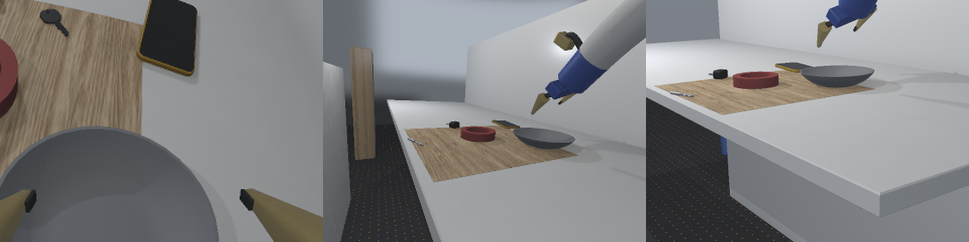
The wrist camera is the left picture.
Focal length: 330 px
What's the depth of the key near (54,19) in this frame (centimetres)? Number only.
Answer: 36.5
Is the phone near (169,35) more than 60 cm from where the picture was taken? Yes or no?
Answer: no
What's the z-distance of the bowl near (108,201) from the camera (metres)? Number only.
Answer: 0.268
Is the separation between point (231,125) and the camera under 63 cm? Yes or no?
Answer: yes
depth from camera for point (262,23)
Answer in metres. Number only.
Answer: 0.542
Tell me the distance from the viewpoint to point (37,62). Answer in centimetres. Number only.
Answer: 32.4
